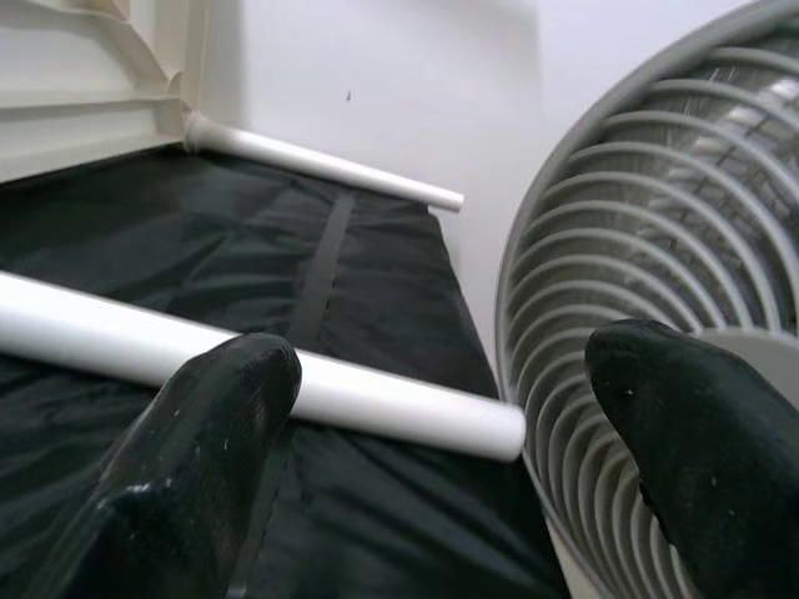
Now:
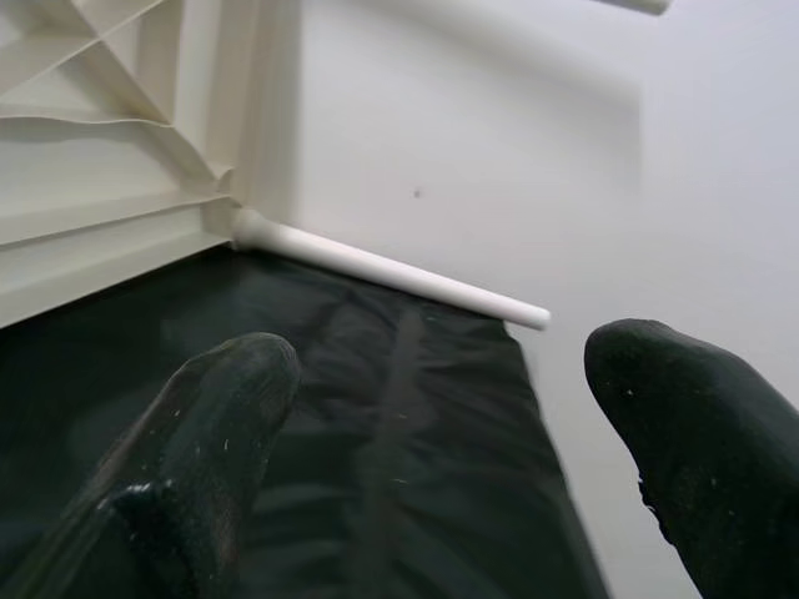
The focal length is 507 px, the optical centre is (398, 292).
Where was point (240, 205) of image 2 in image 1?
[189, 108]
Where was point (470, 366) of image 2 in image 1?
[393, 226]
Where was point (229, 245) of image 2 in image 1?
[180, 145]
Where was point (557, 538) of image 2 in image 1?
[440, 294]
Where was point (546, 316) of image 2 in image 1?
[460, 199]
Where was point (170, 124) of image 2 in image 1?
[127, 20]
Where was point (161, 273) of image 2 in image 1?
[126, 162]
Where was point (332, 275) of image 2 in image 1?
[277, 169]
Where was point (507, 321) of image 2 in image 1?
[429, 205]
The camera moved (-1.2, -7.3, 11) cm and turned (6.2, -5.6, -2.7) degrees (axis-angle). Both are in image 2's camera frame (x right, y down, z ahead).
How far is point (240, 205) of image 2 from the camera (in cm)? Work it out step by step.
Same point in image 1: (189, 108)
Lens distortion: small
Without the rotation = (189, 108) rotated by (-6.2, 5.6, 2.7) degrees = (258, 165)
Disparity in y = 165 − 205 = -40 px
Pixels from centre = 165 − 292 = -127 px
Depth = (focal length × move down − pixels from centre × move ahead) / disparity = (507 × (-7.3) − (-127) × 11) / (-40) = (-3701.1 − (-1397)) / (-40) = -2304.1 / (-40) = 57.6 cm
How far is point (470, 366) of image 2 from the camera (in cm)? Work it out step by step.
Same point in image 1: (393, 226)
Lens distortion: small
Without the rotation = (393, 226) rotated by (-6.2, 5.6, 2.7) degrees = (444, 282)
Disparity in y = 282 − 366 = -84 px
Pixels from centre = 282 − 292 = -10 px
Depth = (focal length × move down − pixels from centre × move ahead) / disparity = (507 × (-7.3) − (-10) × 11) / (-84) = (-3701.1 − (-110)) / (-84) = -3591.1 / (-84) = 42.8 cm
